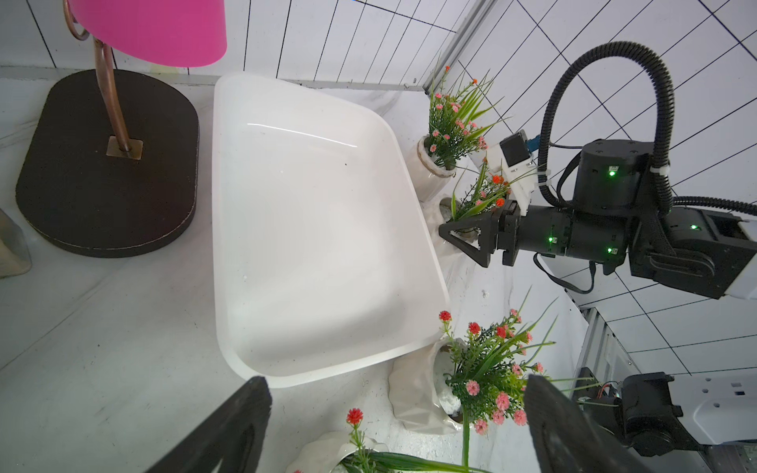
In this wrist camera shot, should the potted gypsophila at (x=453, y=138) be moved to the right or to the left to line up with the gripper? left
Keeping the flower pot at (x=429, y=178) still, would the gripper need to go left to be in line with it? no
